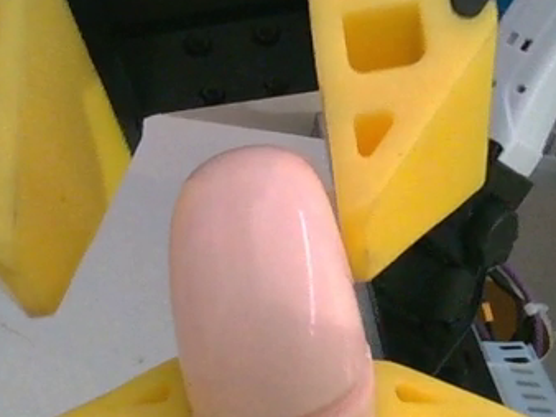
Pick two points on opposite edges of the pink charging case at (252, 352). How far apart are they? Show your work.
Real span ≈ 1.9 cm
Edge pixels: (181, 367), (364, 330)
Apparent span = sqrt((364 - 181)^2 + (367 - 330)^2) = 187 px
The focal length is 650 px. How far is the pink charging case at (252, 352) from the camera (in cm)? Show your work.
Distance = focal length * real span / apparent span = 650 * 1.9 / 187 = 6.6 cm
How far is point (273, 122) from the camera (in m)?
0.744
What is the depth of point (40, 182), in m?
0.095
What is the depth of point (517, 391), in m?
0.434
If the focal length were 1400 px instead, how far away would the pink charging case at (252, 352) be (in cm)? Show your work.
Distance = focal length * real span / apparent span = 1400 * 1.9 / 187 = 14.2 cm
